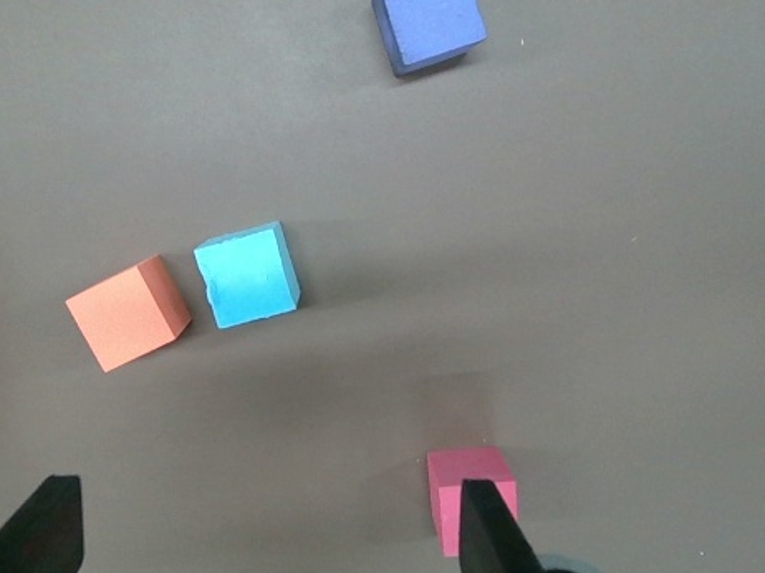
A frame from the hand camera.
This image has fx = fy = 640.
Which side of the frame, left or right, would you cut away to lose the sky-blue block seen at 245,267 while keeping the blue block seen at 426,7? Left
If you stood beside the camera facing the same way as the lens, which side is the orange block seen at 128,317 on, right or left? Left
If the blue block seen at 426,7 got shoved toward the sky-blue block seen at 245,267, would it move to the right from the camera's view? No
A scan reads the image's pixels row by row starting from the bottom. Which does it reach first, the blue block seen at 426,7 or the orange block seen at 128,317? The orange block
Treating the picture as a map oriented with north at the top, which is further south: the orange block seen at 128,317 or the blue block seen at 426,7? The orange block
